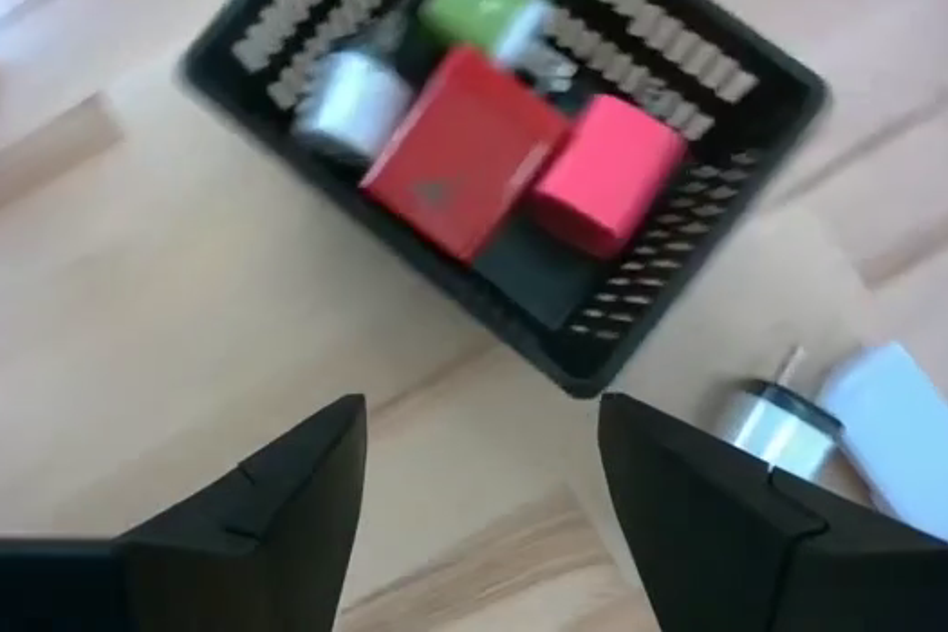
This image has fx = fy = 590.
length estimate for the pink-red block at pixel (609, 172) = 5 centimetres.
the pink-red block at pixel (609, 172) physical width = 3 centimetres.
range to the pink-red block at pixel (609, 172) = 18 centimetres.
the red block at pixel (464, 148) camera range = 19 centimetres.
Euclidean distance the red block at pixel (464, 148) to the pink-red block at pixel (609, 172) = 5 centimetres.
